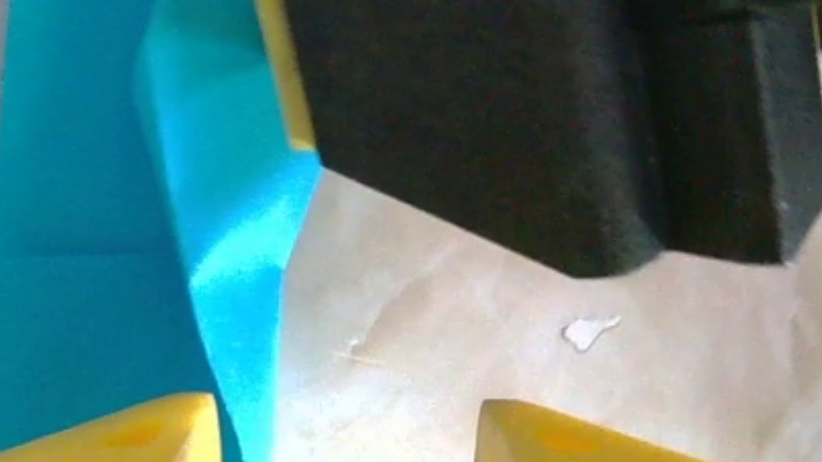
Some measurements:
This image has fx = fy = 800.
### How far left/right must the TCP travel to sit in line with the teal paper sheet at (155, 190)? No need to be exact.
Probably 30 millimeters to the left.

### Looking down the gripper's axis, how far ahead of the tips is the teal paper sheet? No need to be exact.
Approx. 37 millimeters.

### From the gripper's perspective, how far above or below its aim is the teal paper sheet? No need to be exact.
It's 12 millimeters up.

